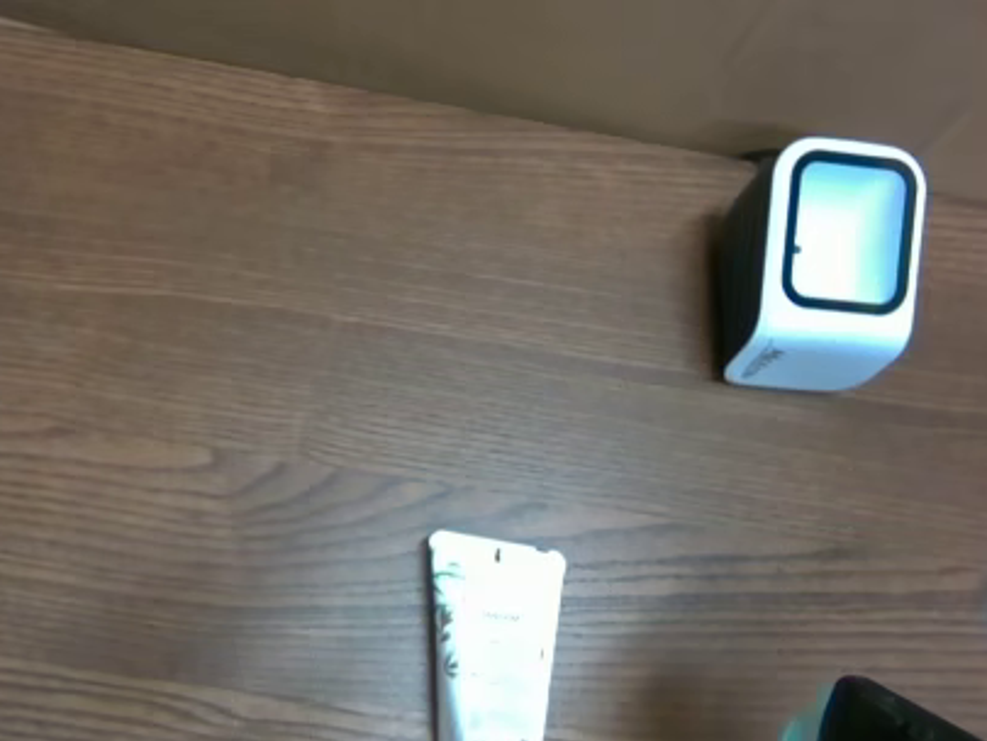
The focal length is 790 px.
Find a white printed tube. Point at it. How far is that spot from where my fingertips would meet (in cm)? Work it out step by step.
Where the fingertips would meet: at (384, 721), depth ~ 9.5 cm
White printed tube: at (493, 576), depth ~ 42.0 cm
Forward = object depth - fingertip depth = 42.0 - 9.5 = 32.5 cm
Right of the fingertips ~ 5.5 cm
Down from the fingertips ~ 3.8 cm
Straight-line distance = sqrt(forward**2 + right**2 + down**2) = sqrt(32.5**2 + 5.5**2 + 3.8**2) = 33.2 cm
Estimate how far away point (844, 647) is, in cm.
44.0
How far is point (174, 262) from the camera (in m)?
0.47
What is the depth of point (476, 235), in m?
0.49
